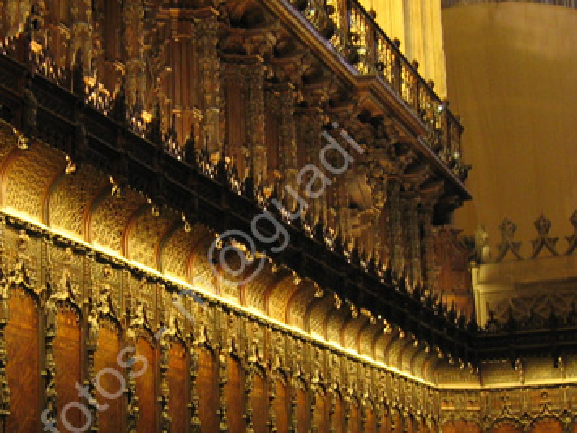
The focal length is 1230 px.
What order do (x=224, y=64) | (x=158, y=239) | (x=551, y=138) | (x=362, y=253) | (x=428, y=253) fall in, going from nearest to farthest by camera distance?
(x=158, y=239)
(x=224, y=64)
(x=362, y=253)
(x=428, y=253)
(x=551, y=138)

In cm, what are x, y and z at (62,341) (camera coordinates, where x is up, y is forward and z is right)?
(-96, 938, -174)

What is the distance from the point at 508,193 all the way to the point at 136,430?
648 inches

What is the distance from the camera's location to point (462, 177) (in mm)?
22619

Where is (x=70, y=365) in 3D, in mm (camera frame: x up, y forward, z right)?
(-1155, 9451, -1692)

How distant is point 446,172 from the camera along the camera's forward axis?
829 inches

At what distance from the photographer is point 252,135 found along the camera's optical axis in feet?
48.0

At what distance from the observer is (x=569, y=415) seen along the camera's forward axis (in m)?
19.3

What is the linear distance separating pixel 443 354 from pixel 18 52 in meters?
12.1

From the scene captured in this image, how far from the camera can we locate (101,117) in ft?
30.6

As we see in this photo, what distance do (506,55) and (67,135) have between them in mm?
18910

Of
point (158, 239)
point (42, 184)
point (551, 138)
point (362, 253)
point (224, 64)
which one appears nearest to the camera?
point (42, 184)

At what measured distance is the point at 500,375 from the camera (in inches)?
786

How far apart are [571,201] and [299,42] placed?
1204cm

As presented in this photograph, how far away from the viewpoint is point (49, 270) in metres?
9.32

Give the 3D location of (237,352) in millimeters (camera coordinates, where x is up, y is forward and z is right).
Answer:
(-1405, 12683, -526)

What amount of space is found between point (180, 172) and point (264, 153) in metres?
4.27

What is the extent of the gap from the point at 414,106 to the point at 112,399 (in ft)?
37.9

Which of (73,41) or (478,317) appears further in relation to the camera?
(478,317)

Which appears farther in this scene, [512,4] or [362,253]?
[512,4]

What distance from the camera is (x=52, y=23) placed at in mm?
10653

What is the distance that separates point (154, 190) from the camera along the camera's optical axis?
10.1 meters

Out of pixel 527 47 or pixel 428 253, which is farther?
pixel 527 47
